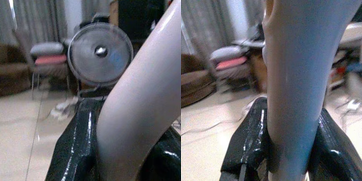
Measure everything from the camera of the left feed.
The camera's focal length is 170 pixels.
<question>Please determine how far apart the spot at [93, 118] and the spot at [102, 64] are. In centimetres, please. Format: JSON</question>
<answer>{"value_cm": 101.8}</answer>
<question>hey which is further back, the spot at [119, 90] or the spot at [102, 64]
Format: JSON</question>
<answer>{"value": "spot at [102, 64]"}</answer>
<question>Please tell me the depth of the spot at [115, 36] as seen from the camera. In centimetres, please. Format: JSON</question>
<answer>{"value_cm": 108.3}</answer>
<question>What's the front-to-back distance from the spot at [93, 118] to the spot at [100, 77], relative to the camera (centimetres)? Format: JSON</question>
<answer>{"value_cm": 100.1}</answer>
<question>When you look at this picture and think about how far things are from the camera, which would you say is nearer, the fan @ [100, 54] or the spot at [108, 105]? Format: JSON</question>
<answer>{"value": "spot at [108, 105]"}</answer>
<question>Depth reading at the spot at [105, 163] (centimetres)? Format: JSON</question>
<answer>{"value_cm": 6.3}</answer>
